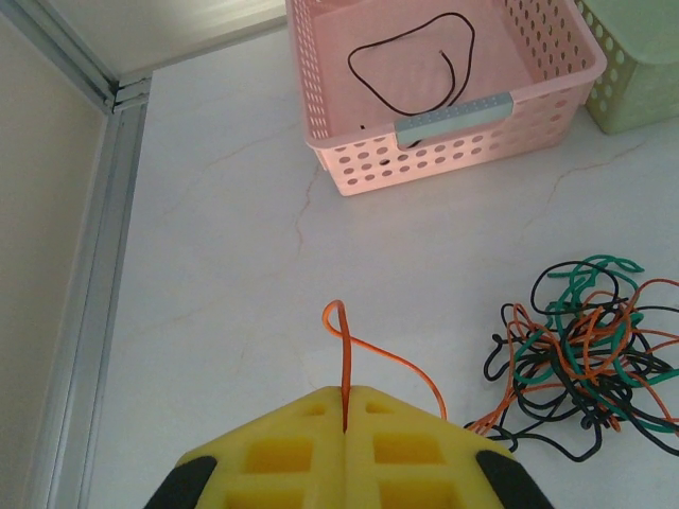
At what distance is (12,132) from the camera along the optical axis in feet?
1.419

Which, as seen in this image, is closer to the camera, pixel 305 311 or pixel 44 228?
pixel 305 311

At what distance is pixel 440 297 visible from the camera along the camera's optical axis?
0.313 metres

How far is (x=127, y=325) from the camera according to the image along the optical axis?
0.370 m

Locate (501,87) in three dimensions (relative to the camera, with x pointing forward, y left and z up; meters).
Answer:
(0.378, -0.147, 0.152)

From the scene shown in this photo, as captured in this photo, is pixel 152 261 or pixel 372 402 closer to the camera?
pixel 372 402

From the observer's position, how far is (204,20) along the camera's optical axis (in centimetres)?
51.9

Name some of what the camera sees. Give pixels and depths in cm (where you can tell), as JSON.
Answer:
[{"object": "cables", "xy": [589, 339]}, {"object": "pink basket", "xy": [424, 159], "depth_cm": 33.1}, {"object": "orange strand", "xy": [344, 355]}]

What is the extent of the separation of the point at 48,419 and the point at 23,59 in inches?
15.46

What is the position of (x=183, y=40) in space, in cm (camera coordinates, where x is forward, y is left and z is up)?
(53.9, 20.5, 27.8)

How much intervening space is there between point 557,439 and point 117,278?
39.2cm

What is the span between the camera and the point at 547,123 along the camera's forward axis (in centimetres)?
31.2

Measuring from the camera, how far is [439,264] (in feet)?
1.063

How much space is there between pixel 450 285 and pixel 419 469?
0.265 m

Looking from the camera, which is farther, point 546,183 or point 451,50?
point 451,50

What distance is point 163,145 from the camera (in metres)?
0.463

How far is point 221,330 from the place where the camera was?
1.133 feet

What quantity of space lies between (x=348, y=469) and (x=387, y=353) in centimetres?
24.0
